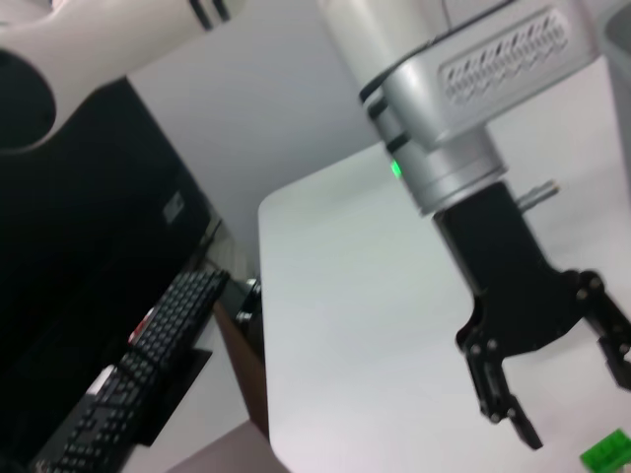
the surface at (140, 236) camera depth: 881 millimetres.
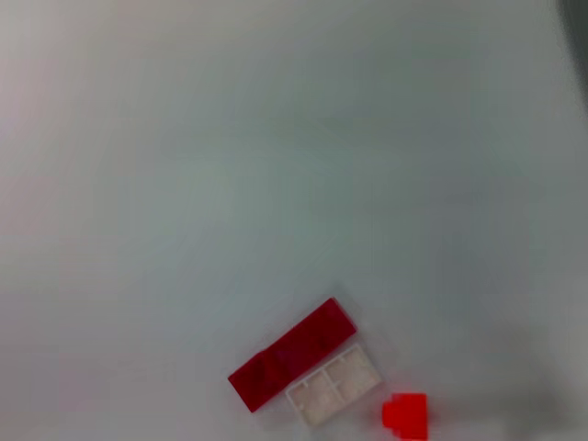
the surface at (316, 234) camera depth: 227 millimetres.
